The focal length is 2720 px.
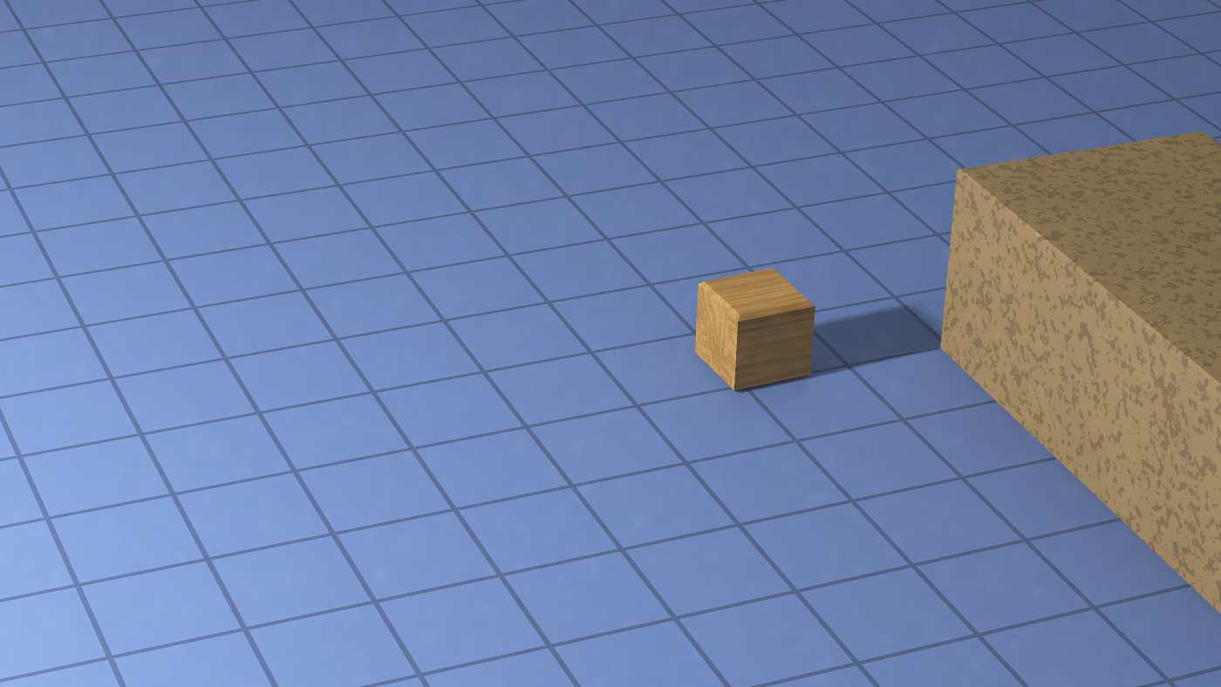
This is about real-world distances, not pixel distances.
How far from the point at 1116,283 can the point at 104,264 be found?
349mm

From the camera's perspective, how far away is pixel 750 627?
29.37 inches

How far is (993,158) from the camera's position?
3.357ft

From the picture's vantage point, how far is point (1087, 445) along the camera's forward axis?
2.655 feet

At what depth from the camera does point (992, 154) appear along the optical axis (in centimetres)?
102.6

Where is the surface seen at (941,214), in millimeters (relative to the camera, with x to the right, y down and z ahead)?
(119, -46, 979)

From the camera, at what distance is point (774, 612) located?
0.753 meters

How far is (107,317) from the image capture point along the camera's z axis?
894 millimetres

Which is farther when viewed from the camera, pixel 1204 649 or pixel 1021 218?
pixel 1021 218

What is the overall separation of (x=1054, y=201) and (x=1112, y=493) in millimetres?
96

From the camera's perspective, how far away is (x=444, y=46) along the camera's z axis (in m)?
1.106

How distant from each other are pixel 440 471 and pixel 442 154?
22.7 centimetres

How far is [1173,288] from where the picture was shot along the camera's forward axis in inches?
31.03

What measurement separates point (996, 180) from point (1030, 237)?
0.035m

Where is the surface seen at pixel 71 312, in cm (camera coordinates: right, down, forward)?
(-17.8, -1.0, 89.7)

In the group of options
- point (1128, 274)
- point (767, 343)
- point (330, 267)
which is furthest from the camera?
point (330, 267)

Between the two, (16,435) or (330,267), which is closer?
(16,435)

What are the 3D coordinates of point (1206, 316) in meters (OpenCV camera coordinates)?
(0.170, -0.008, 0.773)

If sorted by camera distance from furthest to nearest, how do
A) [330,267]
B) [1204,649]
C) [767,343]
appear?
[330,267] → [767,343] → [1204,649]

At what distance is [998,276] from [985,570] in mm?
111

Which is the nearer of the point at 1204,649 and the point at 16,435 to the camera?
the point at 1204,649

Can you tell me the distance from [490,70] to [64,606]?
398mm

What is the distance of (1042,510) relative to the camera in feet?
2.635
